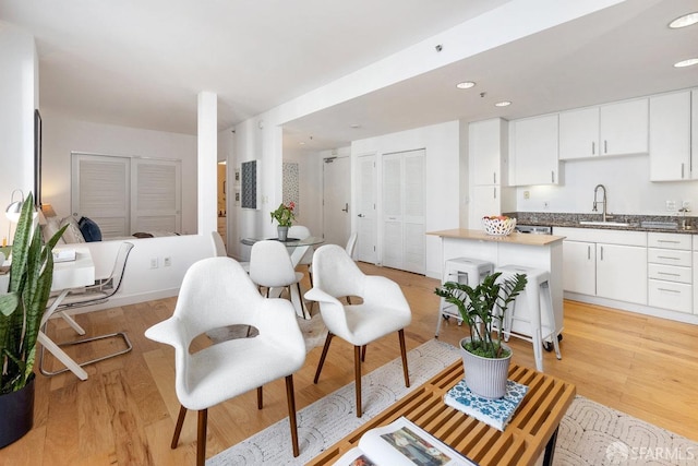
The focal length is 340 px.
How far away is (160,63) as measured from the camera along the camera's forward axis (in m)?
3.33

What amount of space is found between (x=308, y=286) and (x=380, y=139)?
2800 mm

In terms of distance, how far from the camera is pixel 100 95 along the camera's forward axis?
4320 mm

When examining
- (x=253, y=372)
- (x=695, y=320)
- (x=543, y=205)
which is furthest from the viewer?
(x=543, y=205)

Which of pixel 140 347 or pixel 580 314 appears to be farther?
pixel 580 314

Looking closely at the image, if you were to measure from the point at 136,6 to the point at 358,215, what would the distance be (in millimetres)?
4363

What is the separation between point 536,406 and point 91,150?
707cm

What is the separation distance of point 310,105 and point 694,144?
4.03 meters

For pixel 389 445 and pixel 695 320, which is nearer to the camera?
pixel 389 445

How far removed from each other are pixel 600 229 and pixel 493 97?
1856 millimetres

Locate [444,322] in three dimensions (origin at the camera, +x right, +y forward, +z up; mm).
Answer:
(915, 3250, -857)

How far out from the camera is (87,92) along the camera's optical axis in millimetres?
4207

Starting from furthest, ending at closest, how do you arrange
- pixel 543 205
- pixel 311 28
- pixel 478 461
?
1. pixel 543 205
2. pixel 311 28
3. pixel 478 461

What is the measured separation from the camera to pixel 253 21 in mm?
2555

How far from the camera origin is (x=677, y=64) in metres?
2.82

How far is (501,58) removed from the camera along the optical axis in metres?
2.59

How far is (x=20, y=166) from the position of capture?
2.78m

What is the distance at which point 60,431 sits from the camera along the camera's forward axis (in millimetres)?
1710

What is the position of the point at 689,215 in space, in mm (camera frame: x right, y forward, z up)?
(3680, 3660, 188)

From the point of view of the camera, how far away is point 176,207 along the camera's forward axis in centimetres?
662

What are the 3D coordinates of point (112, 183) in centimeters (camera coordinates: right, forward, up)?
(-417, 598, 87)

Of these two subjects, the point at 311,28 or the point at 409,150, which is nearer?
the point at 311,28

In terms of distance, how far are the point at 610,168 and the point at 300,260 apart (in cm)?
392
